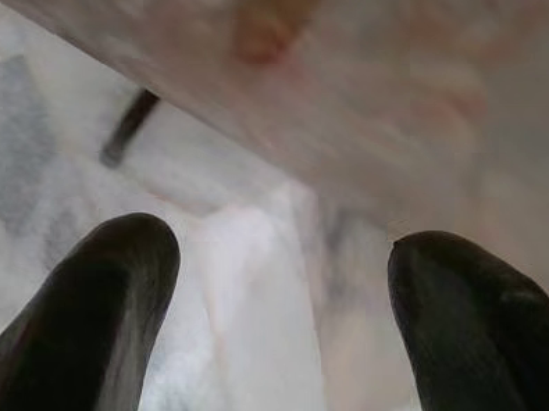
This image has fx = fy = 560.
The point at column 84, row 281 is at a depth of 7.0 centimeters.
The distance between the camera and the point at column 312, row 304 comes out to 66.6 centimeters.
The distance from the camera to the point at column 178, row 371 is 63.3 centimeters.
